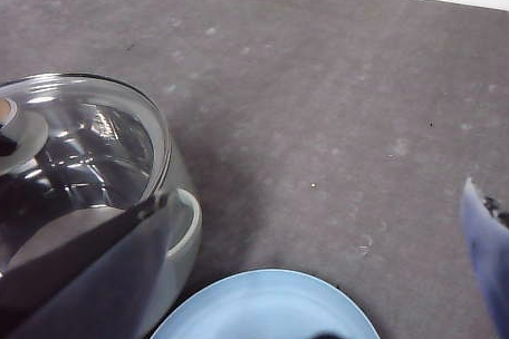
**Question:** to point at the plate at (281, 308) how must the gripper move in left right and up down
Measure in centimeters. A rough figure will do.
**Answer:** 3 centimeters left, 25 centimeters down

**Question:** If the end effector travels 50 centimeters straight along where it's pointed, does it stop short of the lid? (Y/N)
**Answer:** N

**Question:** Is the lid to the gripper's left or to its right?
**Answer:** Left

**Question:** what's the forward distance to the plate from the fingertips along the gripper's pointing direction
Measure in centimeters. A rough figure will do.
**Answer:** Roughly 23 centimeters

